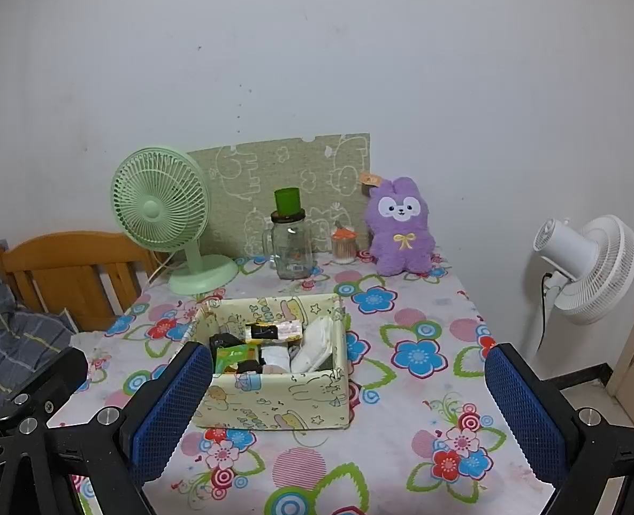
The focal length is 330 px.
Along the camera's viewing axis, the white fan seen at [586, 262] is 57.6 cm out.
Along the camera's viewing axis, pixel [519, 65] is 58.9 cm out.
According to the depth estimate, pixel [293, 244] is 67.6 cm from the camera.
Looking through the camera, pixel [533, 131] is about 65.3 cm away.
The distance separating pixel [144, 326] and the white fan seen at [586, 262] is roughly 97.0 cm.
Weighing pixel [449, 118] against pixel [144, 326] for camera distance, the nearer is pixel [144, 326].
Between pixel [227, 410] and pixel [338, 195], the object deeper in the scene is pixel [338, 195].
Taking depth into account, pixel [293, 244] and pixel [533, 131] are 65.3 cm apart.
